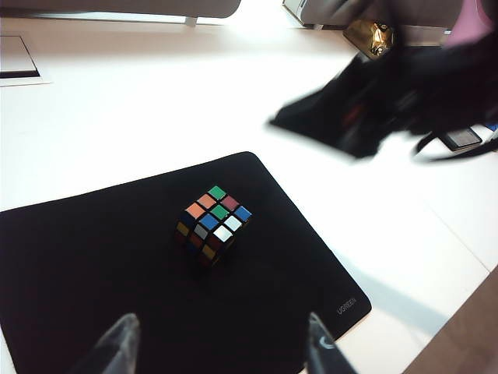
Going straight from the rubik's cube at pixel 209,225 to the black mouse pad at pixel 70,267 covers 14.1 centimeters.
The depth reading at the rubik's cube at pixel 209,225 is 37.1 centimeters.
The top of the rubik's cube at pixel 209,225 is 6.1 centimeters above the table.
